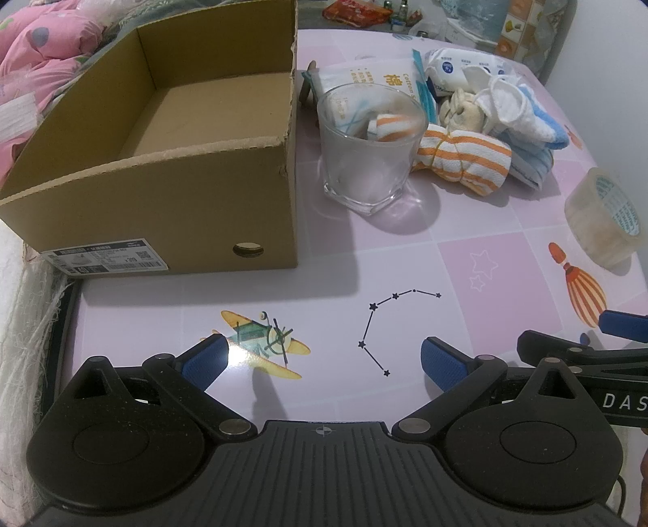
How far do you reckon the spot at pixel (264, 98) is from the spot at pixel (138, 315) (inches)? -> 10.7 inches
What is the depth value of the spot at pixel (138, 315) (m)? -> 0.206 meters
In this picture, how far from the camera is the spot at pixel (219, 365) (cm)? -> 13.2 centimeters
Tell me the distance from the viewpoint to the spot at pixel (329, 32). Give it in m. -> 0.441 meters
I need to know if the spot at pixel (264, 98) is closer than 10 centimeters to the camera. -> No
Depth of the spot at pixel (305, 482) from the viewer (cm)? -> 4.5 centimeters
